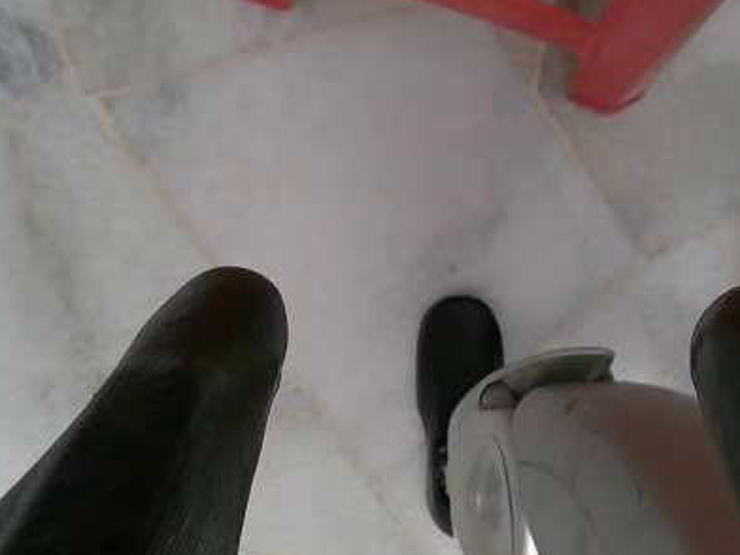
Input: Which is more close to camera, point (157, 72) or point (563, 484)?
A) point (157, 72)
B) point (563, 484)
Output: B
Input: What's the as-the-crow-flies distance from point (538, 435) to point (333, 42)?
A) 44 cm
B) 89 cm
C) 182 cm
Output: A
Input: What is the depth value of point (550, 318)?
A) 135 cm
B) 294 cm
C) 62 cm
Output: C
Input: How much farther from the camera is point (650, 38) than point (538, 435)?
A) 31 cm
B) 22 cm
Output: B
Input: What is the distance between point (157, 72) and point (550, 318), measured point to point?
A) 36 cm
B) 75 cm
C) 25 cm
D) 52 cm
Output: A
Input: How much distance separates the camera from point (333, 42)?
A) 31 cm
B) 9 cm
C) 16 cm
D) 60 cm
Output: D
